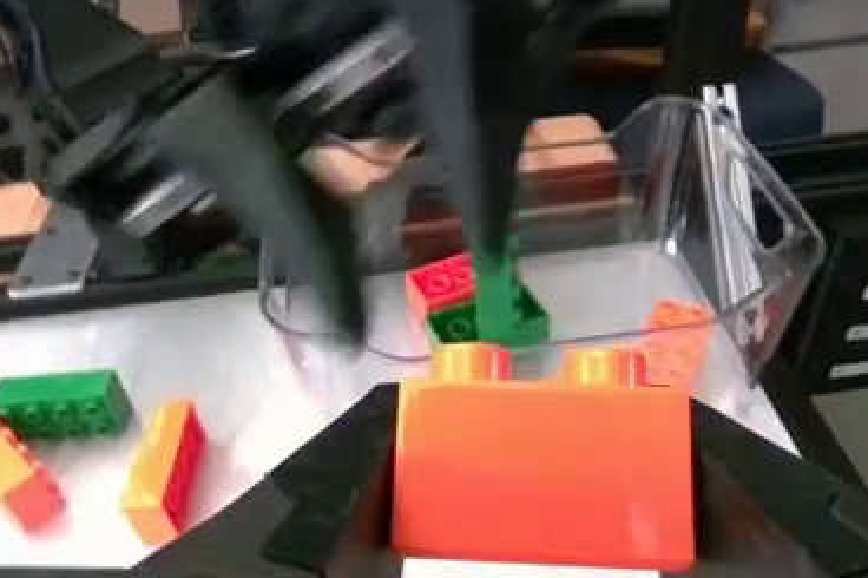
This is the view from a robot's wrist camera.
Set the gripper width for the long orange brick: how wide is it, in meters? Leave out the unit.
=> 0.019
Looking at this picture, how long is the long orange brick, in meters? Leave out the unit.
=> 0.032
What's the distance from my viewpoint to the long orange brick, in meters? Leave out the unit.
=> 0.080
